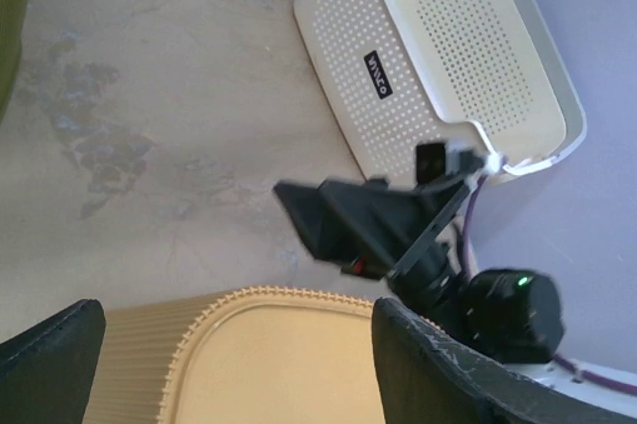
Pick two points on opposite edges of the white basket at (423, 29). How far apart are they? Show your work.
Actual size ~ 31.8 cm
Edge pixels: (329, 99), (534, 6)
Apparent size = sqrt((534 - 329)**2 + (99 - 6)**2) = 225 px
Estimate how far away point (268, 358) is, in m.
0.248
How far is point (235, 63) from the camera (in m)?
0.678
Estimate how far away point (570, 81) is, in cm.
73.3
